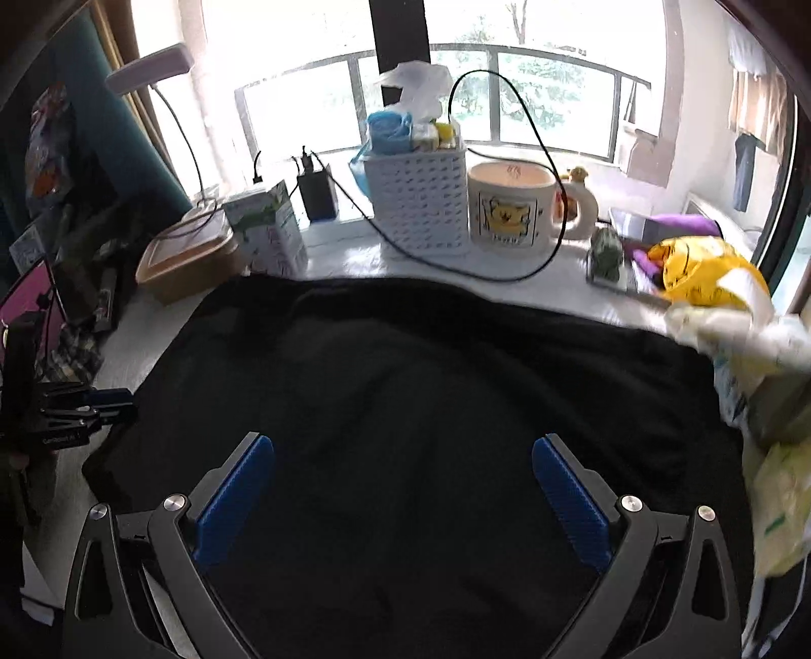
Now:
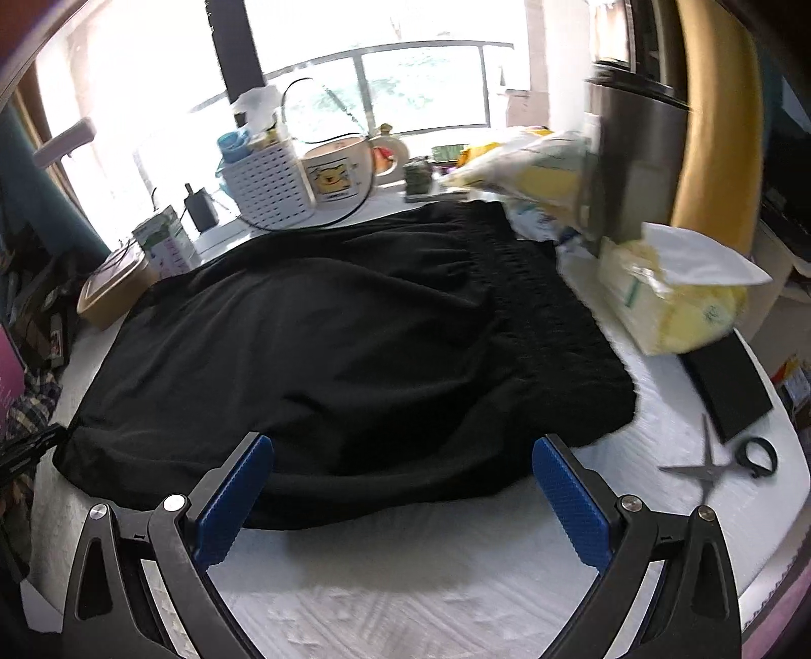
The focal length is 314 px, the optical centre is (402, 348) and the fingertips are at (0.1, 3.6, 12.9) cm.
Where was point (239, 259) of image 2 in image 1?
[375, 302]
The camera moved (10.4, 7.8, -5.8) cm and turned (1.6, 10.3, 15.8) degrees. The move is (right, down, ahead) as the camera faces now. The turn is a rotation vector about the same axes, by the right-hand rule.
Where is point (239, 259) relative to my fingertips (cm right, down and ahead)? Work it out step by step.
In image 1: (375, 302)
Lens distortion: too large to triangulate
Depth ≈ 28.8 cm
Right of the camera ≈ -17.1 cm
Down from the camera ≈ -9.4 cm
From the fingertips = (right, down, depth) - fingertips = (-17.1, -9.4, 28.8) - (0.1, 3.6, 12.9) = (-17.2, -13.0, 15.9) cm
Would closing now pinch that exact spot? no
